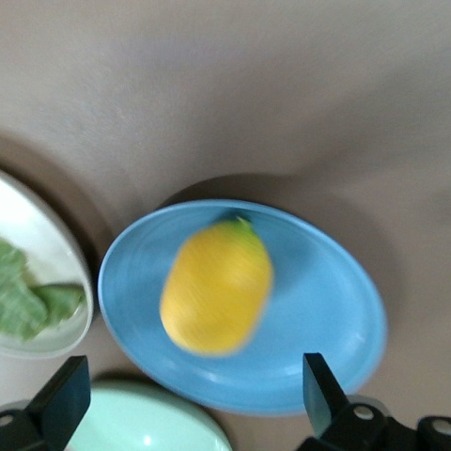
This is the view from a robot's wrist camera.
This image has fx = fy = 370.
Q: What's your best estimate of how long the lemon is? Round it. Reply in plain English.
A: Around 0.08 meters, longest side.
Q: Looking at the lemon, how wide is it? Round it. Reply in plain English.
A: I'd estimate 0.06 meters.
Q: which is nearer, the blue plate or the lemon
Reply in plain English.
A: The lemon is nearer.
